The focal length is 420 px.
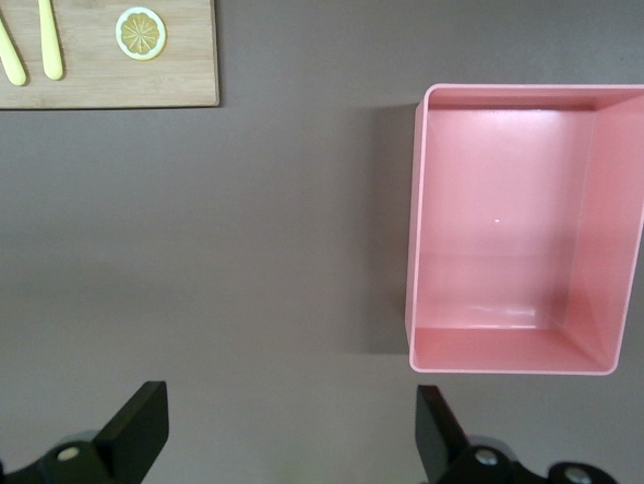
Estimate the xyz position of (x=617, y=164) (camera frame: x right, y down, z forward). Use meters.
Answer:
(0.341, -0.090, 0.482)

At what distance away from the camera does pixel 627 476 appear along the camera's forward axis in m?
0.633

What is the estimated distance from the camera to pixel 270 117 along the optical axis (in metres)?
0.531

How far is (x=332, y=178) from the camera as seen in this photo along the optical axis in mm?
546

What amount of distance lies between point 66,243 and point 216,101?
0.291 m

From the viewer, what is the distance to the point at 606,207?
498 mm

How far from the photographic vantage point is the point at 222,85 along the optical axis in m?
0.523

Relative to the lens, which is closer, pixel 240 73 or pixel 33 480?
pixel 33 480

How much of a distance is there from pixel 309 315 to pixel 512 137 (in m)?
0.353

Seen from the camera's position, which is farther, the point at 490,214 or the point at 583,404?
the point at 583,404

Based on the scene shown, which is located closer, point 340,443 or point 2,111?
point 2,111

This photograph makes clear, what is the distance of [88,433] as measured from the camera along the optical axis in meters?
0.650

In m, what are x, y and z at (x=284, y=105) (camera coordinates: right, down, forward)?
(-0.047, -0.171, 0.526)

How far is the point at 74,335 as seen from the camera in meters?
0.614

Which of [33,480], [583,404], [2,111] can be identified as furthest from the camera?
[583,404]

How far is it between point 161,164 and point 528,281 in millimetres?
514

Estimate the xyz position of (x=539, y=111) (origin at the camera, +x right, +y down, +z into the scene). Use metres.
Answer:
(0.269, -0.161, 0.515)

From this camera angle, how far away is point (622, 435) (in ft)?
2.025

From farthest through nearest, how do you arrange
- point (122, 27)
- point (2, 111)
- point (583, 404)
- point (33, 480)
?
1. point (583, 404)
2. point (2, 111)
3. point (122, 27)
4. point (33, 480)

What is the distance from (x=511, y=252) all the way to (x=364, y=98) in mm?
280

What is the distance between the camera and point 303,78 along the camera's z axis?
0.518 metres

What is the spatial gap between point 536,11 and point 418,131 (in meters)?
0.205

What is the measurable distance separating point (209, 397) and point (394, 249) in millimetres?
351
